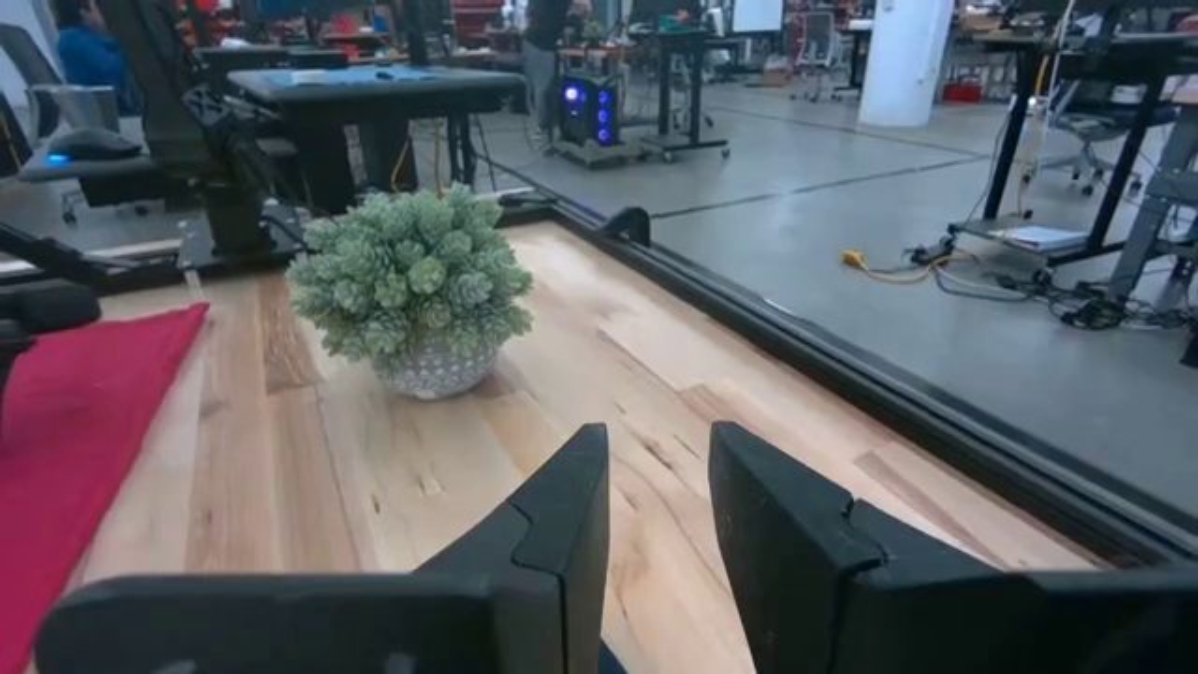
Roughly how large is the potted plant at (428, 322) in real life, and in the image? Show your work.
Actual size ≈ 14.0 cm
Opposite edges: (368, 197), (461, 391)
Size in pixels = √((461 − 368)² + (391 − 197)²) = 215 px
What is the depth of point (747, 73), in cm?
577.5
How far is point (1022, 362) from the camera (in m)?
2.075
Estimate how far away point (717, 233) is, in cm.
326.2
